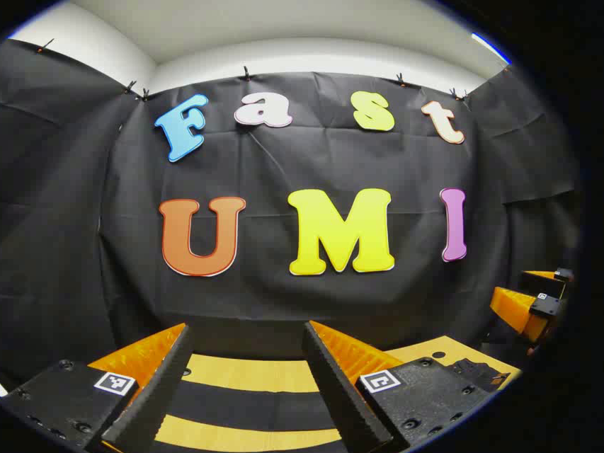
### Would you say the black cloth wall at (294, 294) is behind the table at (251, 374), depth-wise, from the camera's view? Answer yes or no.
Yes.

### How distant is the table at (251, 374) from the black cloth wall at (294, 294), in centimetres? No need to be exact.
Approximately 31 cm.

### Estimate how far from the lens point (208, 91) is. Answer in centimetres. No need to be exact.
Approximately 85 cm.

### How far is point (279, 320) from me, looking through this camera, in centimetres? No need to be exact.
Approximately 67 cm.

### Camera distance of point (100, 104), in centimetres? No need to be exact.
Approximately 56 cm.

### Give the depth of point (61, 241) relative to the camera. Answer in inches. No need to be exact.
Approximately 17 in.

